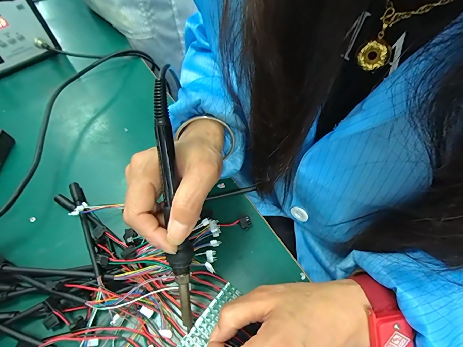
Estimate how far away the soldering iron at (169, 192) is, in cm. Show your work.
Edges: (164, 66), (187, 330)
Actual size across the line of sight ~ 20.9 cm
Size in the image = sqrt((187 - 164)**2 + (330 - 66)**2) = 265 px
Focal length ~ 270 px
Depth = focal length * actual size / size in the image = 270 * 20.9 / 265 = 21.3 cm
